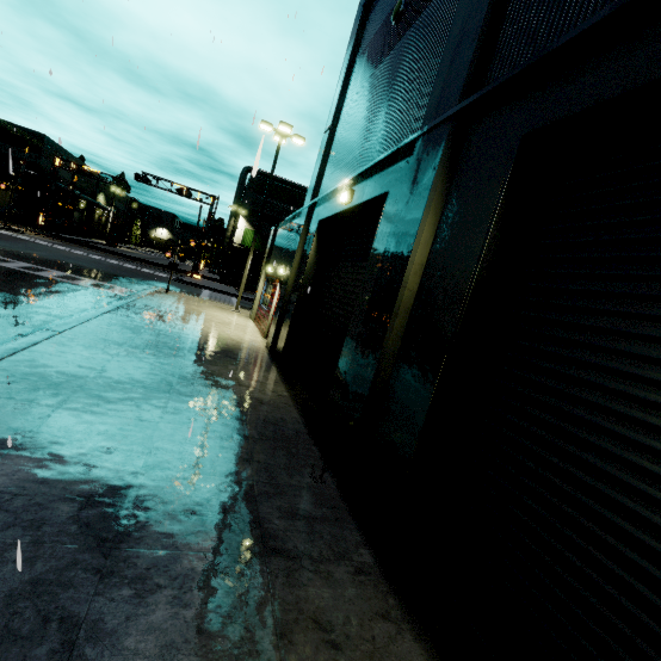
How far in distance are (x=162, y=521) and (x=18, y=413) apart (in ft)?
8.48

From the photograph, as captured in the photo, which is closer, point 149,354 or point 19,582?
point 19,582

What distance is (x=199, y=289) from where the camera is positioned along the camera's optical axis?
32453 mm

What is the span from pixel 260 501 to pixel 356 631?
1683 mm

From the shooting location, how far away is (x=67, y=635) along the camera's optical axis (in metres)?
2.26

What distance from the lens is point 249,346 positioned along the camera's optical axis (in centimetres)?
1269

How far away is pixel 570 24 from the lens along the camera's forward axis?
3.50m

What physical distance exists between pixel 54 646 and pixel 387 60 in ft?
34.9

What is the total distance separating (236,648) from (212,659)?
0.55 feet

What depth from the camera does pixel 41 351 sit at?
6781mm

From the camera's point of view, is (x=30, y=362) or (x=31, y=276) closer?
(x=30, y=362)

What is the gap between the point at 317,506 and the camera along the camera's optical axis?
441 centimetres

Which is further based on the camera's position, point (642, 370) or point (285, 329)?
point (285, 329)

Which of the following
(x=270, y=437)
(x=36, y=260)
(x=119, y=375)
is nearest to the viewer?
(x=270, y=437)

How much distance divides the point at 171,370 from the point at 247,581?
558 centimetres

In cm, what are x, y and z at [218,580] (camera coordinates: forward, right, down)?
(297, -88, 198)

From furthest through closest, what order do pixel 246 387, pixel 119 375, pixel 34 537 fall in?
pixel 246 387 → pixel 119 375 → pixel 34 537

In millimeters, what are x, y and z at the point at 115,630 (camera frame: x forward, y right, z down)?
(2363, -1361, 1896)

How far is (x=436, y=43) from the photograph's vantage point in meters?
6.30

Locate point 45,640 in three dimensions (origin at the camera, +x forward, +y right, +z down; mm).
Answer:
(2197, -1672, 1819)

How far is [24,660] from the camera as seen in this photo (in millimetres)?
2066

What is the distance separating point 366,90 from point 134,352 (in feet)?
27.8

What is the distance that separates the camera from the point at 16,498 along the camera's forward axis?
3.21m
